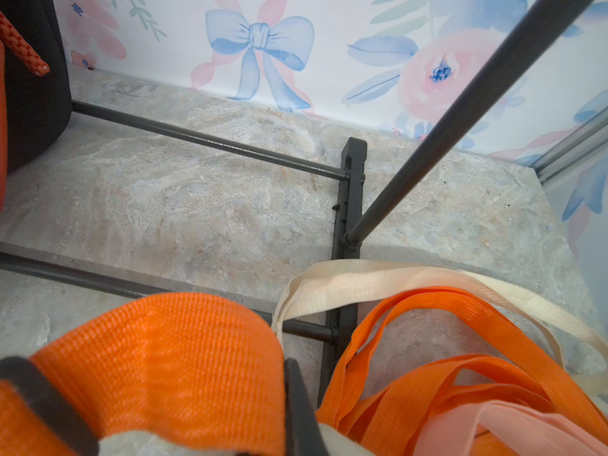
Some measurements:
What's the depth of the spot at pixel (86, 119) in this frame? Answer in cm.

about 31.3 centimeters

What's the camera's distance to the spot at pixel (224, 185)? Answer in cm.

about 31.7 centimeters

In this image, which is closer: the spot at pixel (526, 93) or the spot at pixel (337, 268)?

the spot at pixel (337, 268)

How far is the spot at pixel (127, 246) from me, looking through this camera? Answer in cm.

about 25.5 centimeters

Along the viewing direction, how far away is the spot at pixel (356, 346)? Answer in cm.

about 22.7 centimeters

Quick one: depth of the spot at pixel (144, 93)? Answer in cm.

about 35.8 centimeters

